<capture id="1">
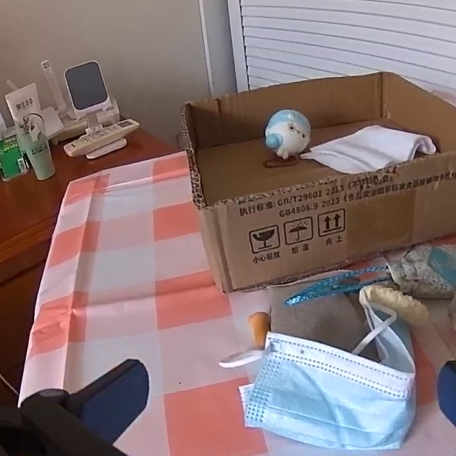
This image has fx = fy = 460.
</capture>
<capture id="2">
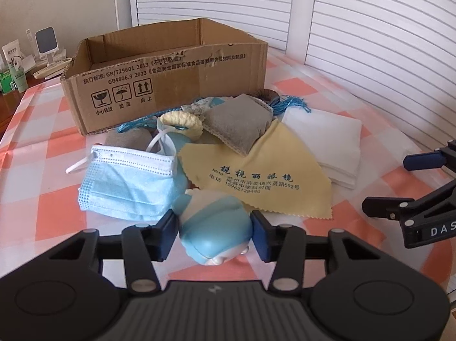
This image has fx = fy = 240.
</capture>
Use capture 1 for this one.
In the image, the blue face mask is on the right.
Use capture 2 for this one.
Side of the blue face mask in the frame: left.
